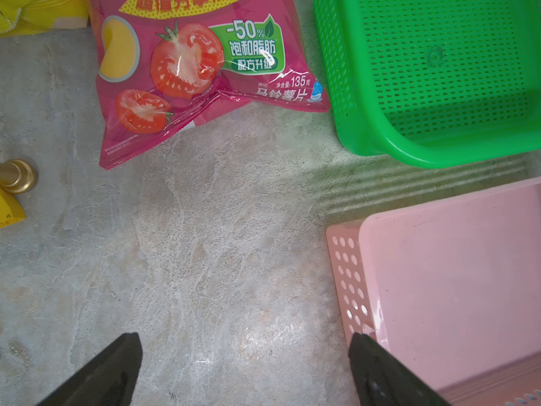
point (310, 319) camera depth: 25.6 cm
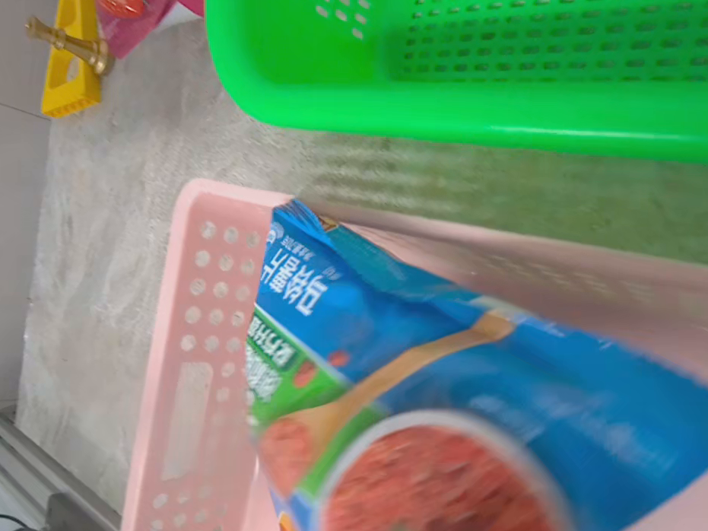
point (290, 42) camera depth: 26.3 cm
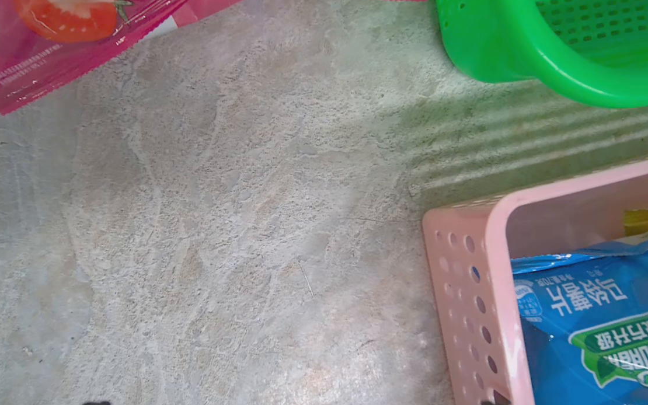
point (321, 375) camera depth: 23.8 cm
